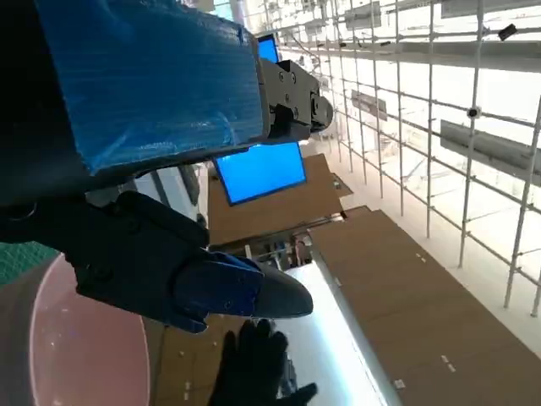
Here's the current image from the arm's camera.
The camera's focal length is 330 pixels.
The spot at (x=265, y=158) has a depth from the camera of 132 centimetres.
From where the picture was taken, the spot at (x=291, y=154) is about 134 centimetres away.
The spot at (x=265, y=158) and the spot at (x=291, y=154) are 11 centimetres apart.
